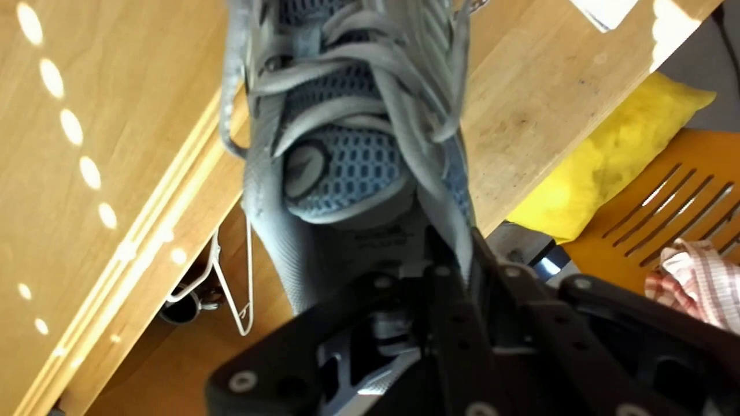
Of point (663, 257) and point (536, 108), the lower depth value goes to point (536, 108).
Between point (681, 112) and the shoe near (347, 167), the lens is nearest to the shoe near (347, 167).
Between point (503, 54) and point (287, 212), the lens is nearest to point (287, 212).
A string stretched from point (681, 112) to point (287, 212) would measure 95 cm.
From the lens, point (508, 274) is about 13 cm away.
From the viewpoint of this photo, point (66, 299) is 29 cm away.
